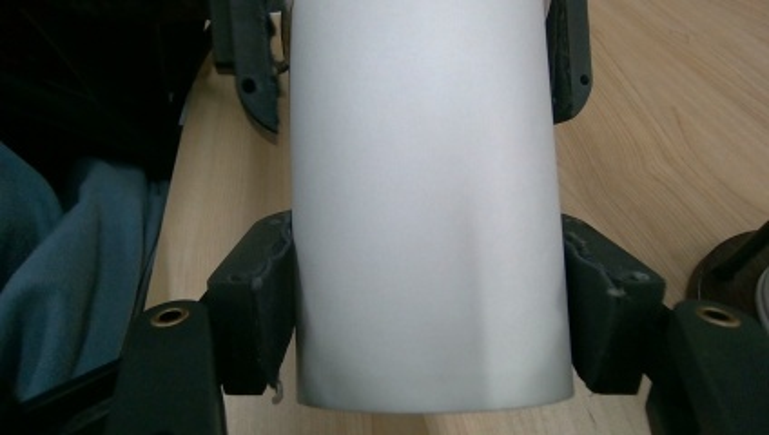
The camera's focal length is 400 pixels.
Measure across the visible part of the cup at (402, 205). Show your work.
Physical size ≈ 5.3 cm
Opposite edges: (292, 209), (557, 200)
Apparent size = √((557 − 292)² + (209 − 200)²) = 265 px
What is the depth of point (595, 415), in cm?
16.6
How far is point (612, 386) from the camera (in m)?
0.070
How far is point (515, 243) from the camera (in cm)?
7.1
